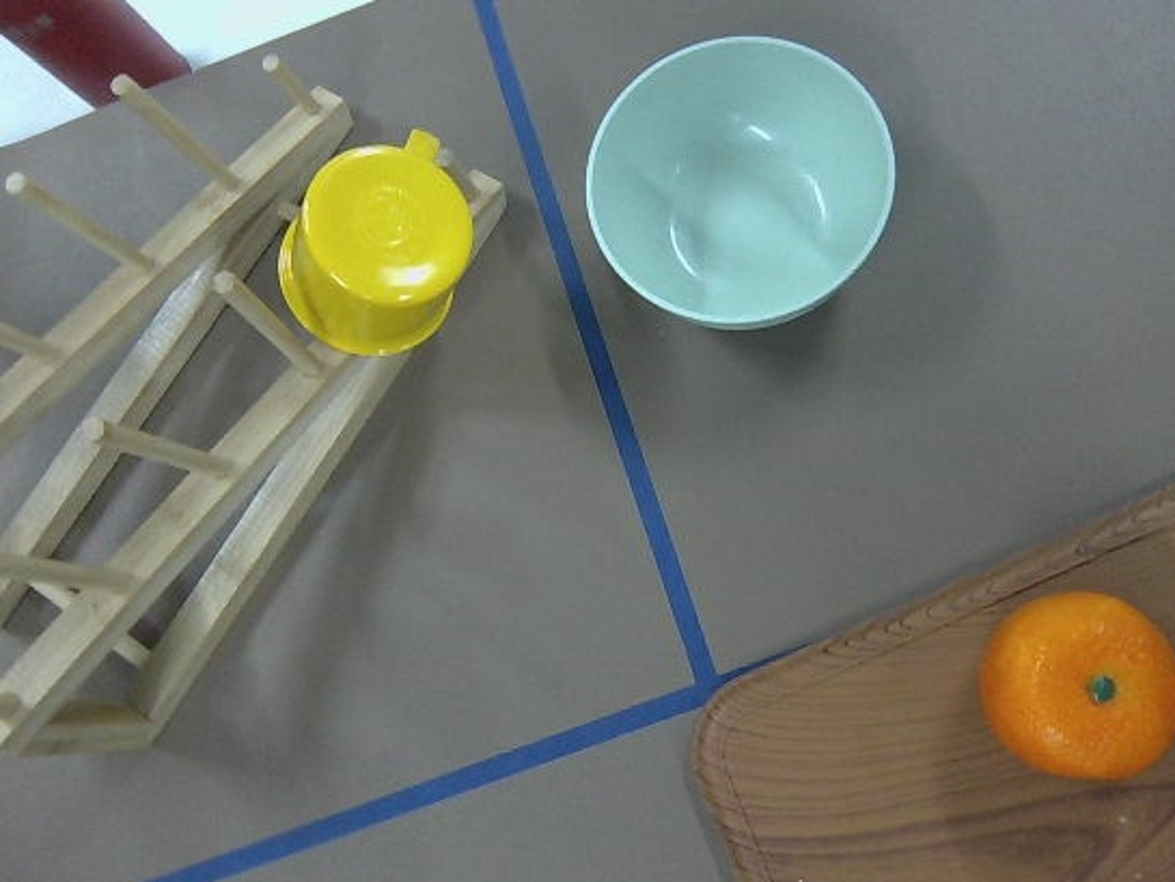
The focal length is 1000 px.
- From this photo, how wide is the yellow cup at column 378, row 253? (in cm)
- around 8.2 centimeters
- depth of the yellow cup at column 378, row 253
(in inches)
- around 14.9 inches
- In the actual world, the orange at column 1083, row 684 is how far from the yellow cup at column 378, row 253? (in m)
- around 0.307 meters
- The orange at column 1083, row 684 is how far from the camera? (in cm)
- around 36.7 centimeters
